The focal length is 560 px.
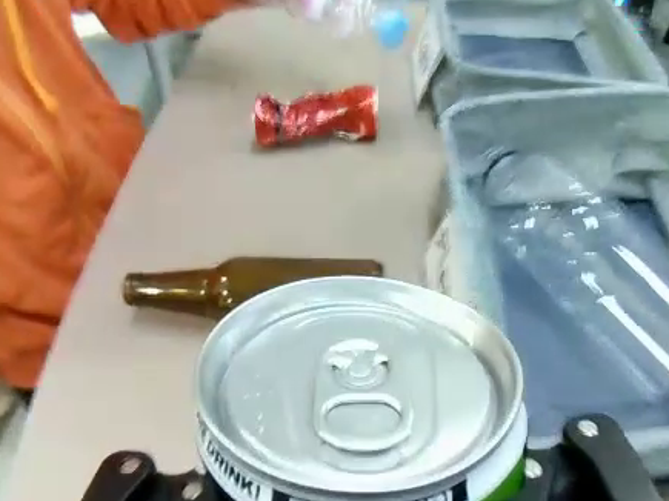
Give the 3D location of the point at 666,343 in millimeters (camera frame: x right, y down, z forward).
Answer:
(244, 67, 356)

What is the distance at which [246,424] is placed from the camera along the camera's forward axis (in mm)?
95

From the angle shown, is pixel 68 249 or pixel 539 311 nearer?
pixel 539 311

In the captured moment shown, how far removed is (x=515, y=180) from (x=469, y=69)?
108 millimetres

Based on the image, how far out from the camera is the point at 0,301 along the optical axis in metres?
0.510

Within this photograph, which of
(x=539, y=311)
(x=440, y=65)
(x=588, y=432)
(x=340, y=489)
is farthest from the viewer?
(x=440, y=65)

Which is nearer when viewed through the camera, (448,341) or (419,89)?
(448,341)

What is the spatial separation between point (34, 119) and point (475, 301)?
1.451 feet

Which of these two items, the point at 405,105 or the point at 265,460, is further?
the point at 405,105

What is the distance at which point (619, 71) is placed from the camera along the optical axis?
56.9 centimetres

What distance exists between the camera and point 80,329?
41.6 cm

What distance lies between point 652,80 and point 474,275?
33.4cm

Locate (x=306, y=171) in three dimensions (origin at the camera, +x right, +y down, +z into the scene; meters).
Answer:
(-0.026, -0.074, 0.520)

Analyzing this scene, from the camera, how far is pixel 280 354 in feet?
0.362

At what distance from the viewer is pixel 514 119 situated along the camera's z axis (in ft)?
1.385

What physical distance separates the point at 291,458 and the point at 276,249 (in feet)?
1.222

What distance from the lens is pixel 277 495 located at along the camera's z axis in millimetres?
86

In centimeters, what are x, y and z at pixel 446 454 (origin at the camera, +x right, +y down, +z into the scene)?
(1.9, 3.4, 8.9)

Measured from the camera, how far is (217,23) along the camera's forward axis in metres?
0.764

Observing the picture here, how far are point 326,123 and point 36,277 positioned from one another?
1.121 ft

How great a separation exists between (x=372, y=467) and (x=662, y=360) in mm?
351

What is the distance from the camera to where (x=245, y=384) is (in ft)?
0.341

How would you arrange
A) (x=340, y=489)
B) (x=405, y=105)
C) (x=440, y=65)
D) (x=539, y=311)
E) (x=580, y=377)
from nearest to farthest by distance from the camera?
(x=340, y=489)
(x=580, y=377)
(x=539, y=311)
(x=440, y=65)
(x=405, y=105)
